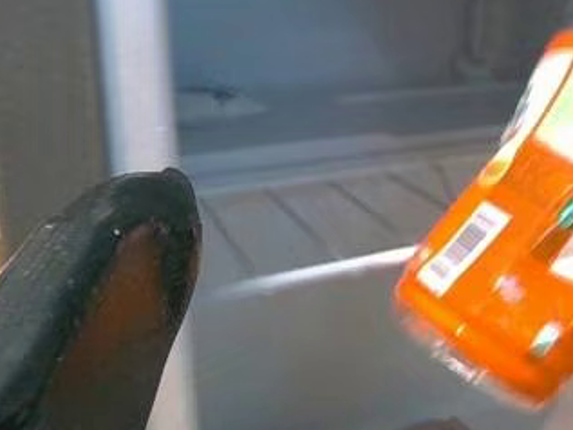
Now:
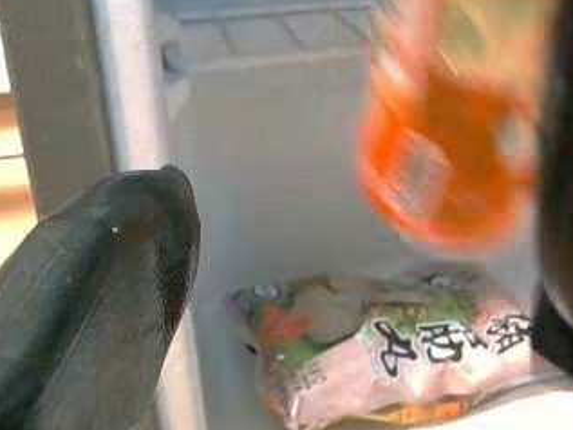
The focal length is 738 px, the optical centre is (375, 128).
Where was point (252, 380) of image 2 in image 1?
out of view
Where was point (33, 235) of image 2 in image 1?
on the gripper
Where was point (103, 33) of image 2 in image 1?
hidden
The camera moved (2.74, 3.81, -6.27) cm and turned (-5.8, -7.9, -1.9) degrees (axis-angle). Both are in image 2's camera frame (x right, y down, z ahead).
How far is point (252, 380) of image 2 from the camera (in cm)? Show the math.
In image 1: out of view, so can't triangulate
Depth by eye: about 37.2 cm
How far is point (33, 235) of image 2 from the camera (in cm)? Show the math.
In image 1: it moves with the camera, so can't triangulate
Depth by eye: about 7.4 cm
